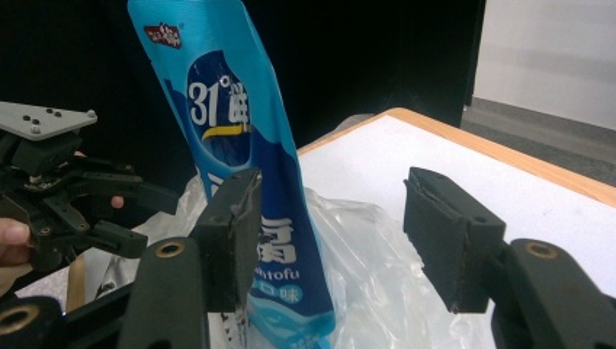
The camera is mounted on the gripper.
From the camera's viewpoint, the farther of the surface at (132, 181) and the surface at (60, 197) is the surface at (132, 181).
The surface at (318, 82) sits 53.6 inches from the camera.
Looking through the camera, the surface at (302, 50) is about 49.1 inches away.
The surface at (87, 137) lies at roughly 38.5 inches from the camera.
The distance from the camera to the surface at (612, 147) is 52.1 inches.
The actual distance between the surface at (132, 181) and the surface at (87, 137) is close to 33.7 inches.
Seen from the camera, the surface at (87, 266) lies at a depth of 15.2 inches.
